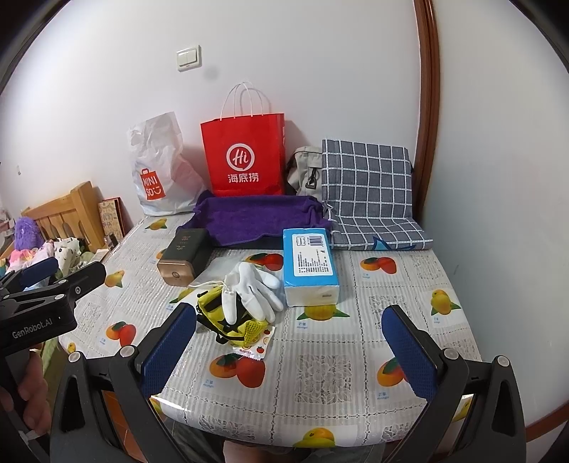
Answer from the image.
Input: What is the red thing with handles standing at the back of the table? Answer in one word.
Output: Bag
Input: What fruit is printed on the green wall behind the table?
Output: The wall is white and plain, and the fruit is printed on the table covering.
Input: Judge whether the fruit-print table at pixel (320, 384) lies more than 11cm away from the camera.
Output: Yes
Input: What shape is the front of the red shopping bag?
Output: Roughly rectangular
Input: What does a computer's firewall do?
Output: Filters network traffic
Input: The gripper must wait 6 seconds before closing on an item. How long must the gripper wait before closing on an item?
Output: 6 seconds
